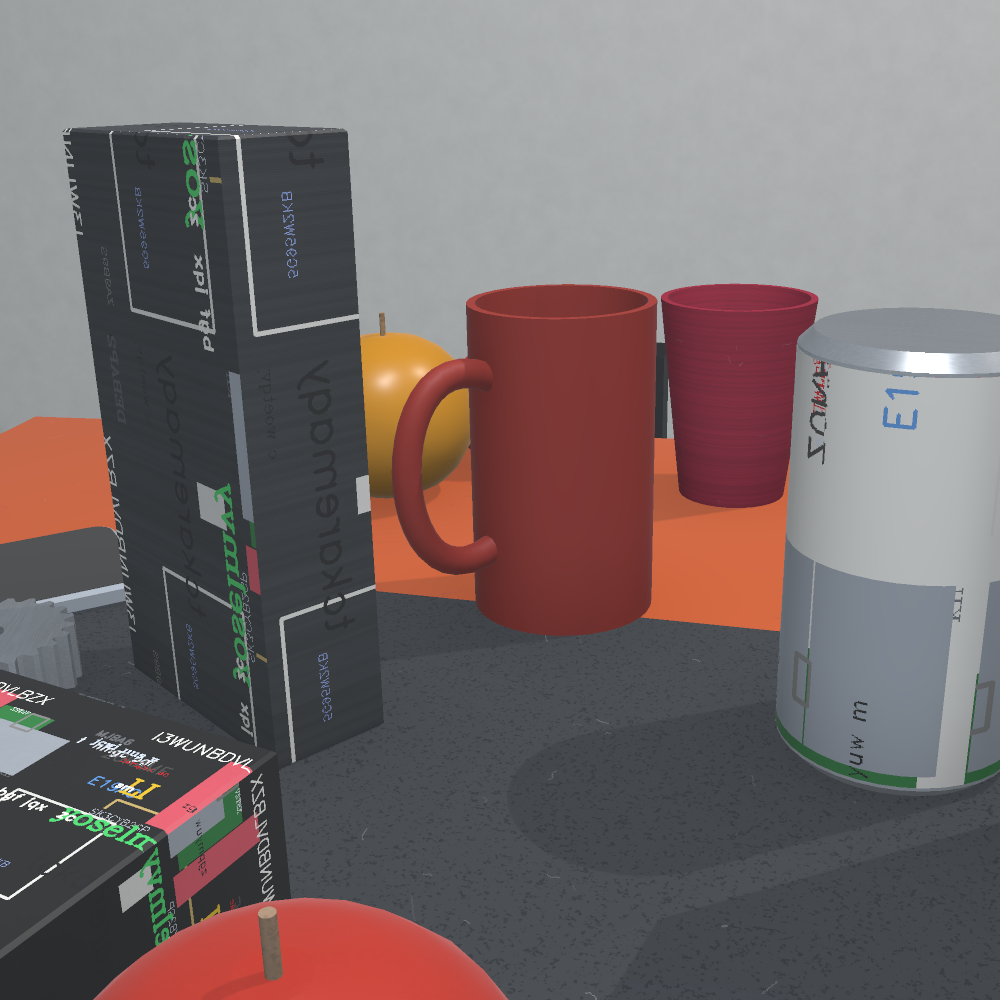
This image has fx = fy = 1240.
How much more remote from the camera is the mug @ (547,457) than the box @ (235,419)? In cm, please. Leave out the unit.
9.0
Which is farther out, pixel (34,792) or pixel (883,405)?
pixel (883,405)
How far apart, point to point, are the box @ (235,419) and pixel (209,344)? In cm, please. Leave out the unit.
2.1
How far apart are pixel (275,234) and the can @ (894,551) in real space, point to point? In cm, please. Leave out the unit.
17.5
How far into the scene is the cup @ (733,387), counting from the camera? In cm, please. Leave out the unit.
53.1
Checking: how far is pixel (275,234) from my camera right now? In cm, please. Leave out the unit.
31.3
